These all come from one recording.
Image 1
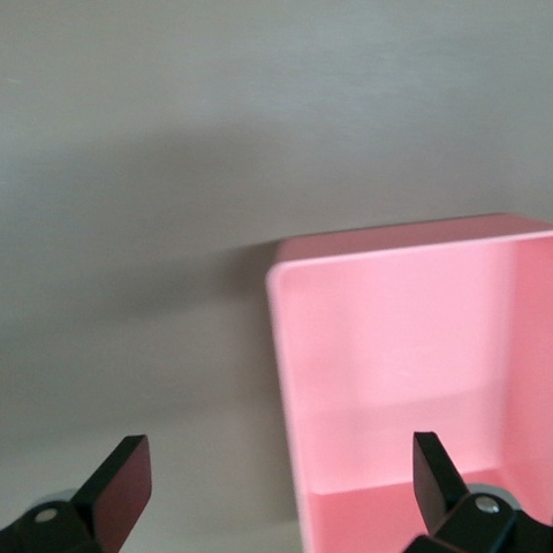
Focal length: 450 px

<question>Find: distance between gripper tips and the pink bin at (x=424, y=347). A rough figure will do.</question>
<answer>315 millimeters.</answer>
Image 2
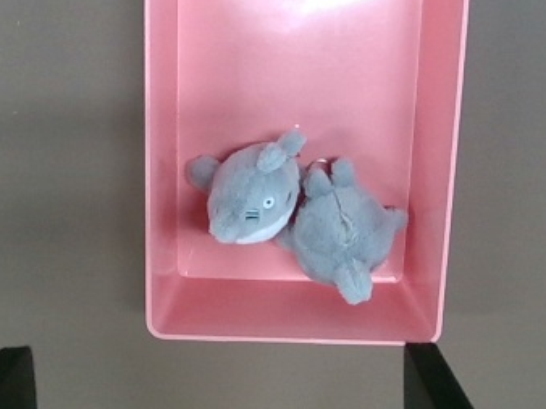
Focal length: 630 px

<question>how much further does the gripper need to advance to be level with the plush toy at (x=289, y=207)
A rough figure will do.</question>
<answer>365 millimeters.</answer>
